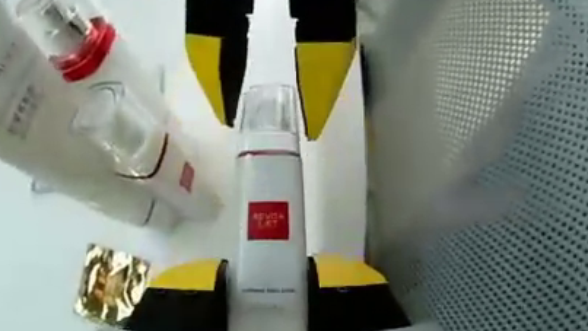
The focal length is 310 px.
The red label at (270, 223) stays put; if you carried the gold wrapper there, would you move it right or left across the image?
Right
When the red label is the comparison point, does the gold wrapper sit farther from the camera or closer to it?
Farther
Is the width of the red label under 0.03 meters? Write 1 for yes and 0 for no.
1
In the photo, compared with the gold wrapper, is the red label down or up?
Up
